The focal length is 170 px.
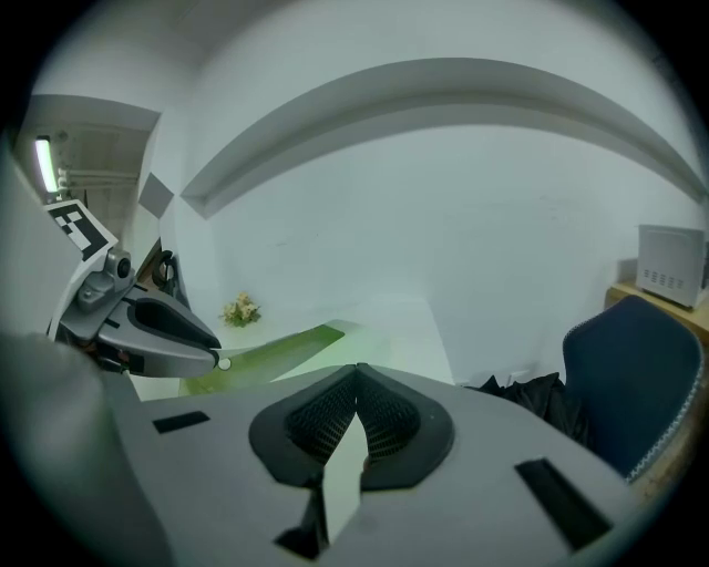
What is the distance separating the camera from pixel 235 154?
506 mm

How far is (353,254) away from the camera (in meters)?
0.560

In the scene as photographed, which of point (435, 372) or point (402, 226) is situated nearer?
point (435, 372)

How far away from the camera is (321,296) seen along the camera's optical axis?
63.3 cm

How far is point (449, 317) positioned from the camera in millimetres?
514

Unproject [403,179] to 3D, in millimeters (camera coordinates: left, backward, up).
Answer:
(-147, -458, 323)

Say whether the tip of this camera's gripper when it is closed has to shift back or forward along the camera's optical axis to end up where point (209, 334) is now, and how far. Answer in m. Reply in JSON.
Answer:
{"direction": "forward", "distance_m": 0.160}

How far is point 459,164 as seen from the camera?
398 mm

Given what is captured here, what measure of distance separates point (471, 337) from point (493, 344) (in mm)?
100

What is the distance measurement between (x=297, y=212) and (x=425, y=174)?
1.517 feet

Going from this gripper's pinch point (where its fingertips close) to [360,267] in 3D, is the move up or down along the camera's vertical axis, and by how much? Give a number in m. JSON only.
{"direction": "up", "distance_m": 0.111}

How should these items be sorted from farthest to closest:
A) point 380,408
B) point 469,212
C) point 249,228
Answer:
point 249,228 > point 469,212 > point 380,408

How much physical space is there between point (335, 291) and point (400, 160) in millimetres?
499

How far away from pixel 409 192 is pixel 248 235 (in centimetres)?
69.4

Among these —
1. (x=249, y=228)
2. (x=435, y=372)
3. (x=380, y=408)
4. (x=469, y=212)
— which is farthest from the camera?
(x=249, y=228)

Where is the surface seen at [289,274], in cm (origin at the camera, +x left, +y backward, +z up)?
(27.1, -65.5, 4.3)

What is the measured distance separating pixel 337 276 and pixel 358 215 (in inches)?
8.76

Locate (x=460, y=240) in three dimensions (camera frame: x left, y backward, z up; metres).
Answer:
(-0.316, -0.454, 0.133)

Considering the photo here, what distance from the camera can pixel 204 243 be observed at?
29.78 inches

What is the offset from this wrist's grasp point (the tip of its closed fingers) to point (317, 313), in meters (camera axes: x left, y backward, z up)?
(0.132, -0.480, -0.053)

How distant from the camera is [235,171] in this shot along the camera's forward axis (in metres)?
0.620

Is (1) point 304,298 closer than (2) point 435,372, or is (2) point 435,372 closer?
(2) point 435,372

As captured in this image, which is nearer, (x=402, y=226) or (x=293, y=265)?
(x=402, y=226)

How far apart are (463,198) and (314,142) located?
555mm

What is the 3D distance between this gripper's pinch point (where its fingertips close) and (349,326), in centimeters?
35.0

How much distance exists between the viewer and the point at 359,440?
163 millimetres

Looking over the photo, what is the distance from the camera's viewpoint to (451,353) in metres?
0.536
